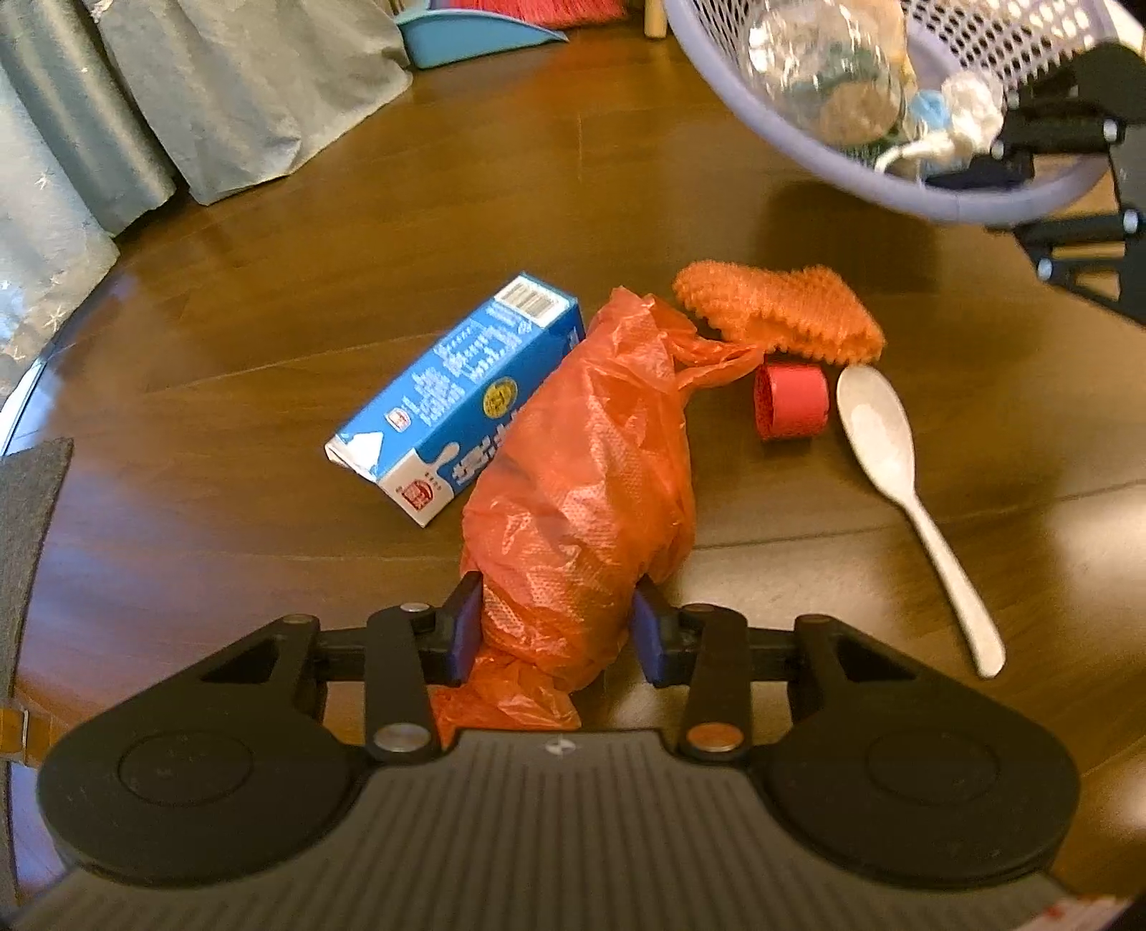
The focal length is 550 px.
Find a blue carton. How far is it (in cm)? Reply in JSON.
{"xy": [427, 435], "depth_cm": 21.8}
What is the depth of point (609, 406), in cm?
14.9
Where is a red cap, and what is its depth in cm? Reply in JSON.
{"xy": [789, 395], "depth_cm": 21.7}
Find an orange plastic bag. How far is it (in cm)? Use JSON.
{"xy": [582, 502], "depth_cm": 13.8}
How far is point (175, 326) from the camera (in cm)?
40.9
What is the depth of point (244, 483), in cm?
29.1
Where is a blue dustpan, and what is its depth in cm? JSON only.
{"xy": [439, 36], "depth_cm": 59.1}
